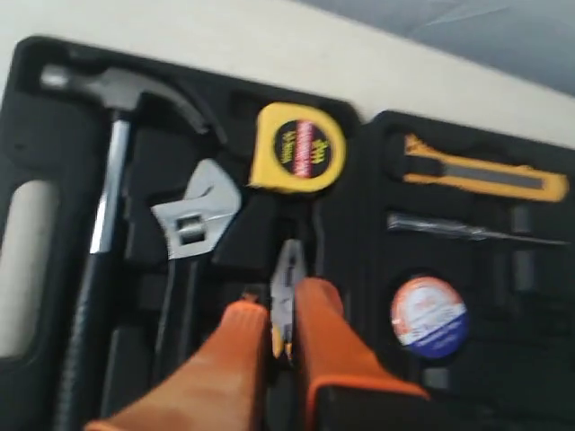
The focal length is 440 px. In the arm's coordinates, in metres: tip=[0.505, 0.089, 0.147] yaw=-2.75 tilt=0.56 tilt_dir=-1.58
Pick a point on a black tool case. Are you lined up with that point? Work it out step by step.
Black tool case: pixel (506, 381)
Spot straight below the gripper: (221, 286)
Error right in the picture ≈ 0.185 m
Error up in the picture ≈ -0.059 m
Picture right, in the arm's axes = (cos(yaw), sin(yaw)) = (cos(-2.75), sin(-2.75)) = (-0.924, -0.382)
Picture up, in the arm's axes = (-sin(yaw), cos(yaw)) = (0.382, -0.924)
Move = error right × picture right + error up × picture up = 0.185 × (-0.924, -0.382) + (-0.059) × (0.382, -0.924) = (-0.193, -0.016) m
Goal = tip + move = (0.505, 0.089) + (-0.193, -0.016) = (0.312, 0.073) m
Length of the move = √((-0.193)² + (-0.016)²) = 0.194 m
Lined up (within 0.02 m)? 0.194 ≥ 0.02, so no
